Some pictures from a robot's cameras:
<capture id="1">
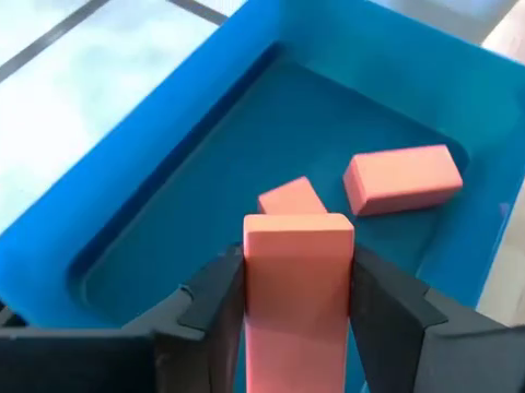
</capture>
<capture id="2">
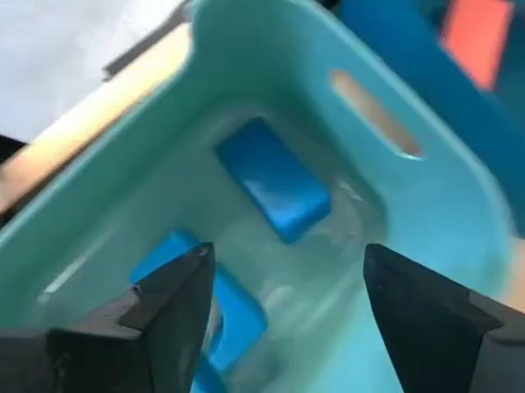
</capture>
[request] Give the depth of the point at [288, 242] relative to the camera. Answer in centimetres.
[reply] around 18.5 centimeters
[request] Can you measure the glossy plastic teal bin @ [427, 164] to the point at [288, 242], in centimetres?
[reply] around 7.9 centimeters
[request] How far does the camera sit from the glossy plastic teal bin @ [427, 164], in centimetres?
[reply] around 13.6 centimeters
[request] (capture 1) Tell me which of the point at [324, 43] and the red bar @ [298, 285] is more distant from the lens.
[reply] the point at [324, 43]
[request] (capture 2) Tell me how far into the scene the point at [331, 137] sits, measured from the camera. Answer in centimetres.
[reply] around 18.2 centimeters
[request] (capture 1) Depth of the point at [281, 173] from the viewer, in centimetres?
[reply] around 24.1 centimeters
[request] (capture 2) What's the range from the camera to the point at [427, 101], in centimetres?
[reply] around 16.2 centimeters
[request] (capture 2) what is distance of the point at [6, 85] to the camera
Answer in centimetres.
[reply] around 102.0 centimeters
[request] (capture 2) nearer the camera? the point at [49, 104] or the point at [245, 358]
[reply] the point at [245, 358]
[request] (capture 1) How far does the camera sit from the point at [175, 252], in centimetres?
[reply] around 21.6 centimeters
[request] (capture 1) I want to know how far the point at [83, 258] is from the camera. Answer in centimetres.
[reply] around 20.4 centimeters
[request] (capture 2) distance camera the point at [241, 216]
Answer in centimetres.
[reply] around 18.7 centimeters
